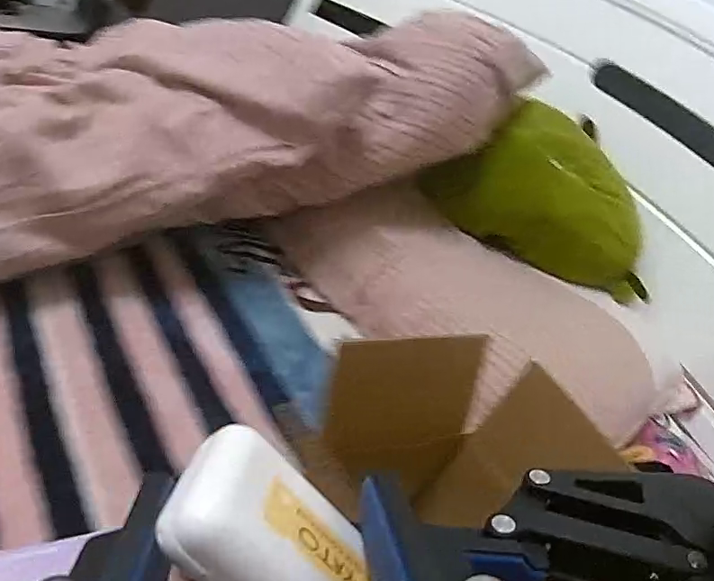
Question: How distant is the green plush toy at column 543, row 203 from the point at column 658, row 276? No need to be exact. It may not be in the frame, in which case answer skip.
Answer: approximately 9 inches

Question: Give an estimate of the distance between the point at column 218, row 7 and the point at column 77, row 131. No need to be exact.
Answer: approximately 41 inches

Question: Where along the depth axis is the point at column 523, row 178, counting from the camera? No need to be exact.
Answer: approximately 28 inches

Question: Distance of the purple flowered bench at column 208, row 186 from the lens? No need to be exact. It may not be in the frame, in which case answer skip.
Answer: skip

